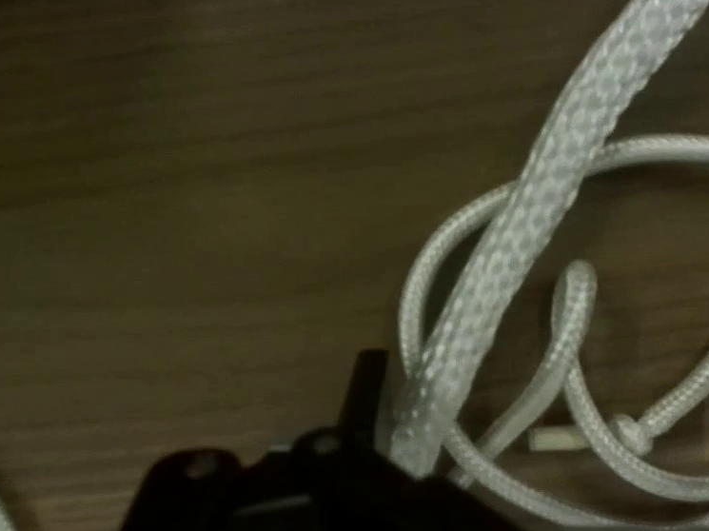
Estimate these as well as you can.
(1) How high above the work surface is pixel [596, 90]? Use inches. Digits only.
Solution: 0.7
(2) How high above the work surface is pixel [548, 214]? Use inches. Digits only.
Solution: 0.7
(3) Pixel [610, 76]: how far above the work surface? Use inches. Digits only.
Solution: 0.7
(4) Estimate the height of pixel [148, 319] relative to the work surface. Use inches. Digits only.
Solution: 0.0
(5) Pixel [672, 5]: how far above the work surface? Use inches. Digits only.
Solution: 0.7
